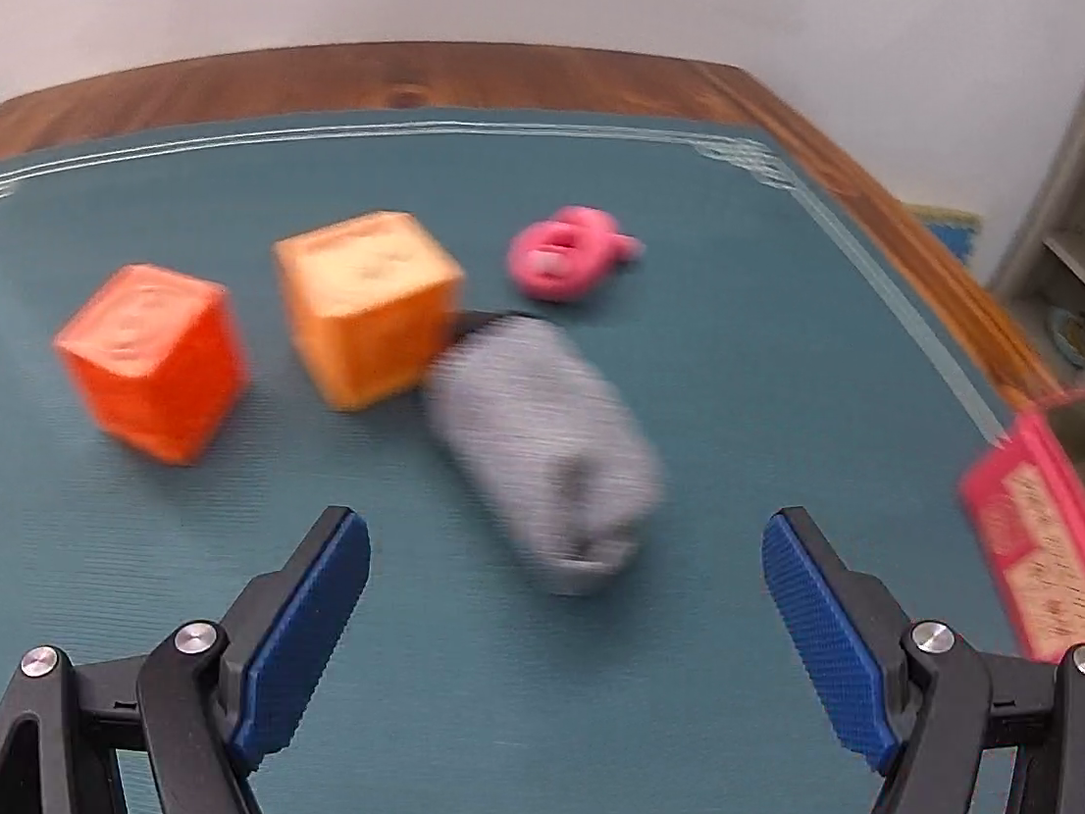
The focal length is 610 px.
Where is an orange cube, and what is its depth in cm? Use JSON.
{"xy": [372, 286], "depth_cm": 22.5}
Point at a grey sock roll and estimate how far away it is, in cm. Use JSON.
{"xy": [531, 420], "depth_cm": 19.9}
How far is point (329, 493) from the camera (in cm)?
21.7
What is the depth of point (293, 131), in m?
0.422
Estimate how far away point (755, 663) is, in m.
0.191
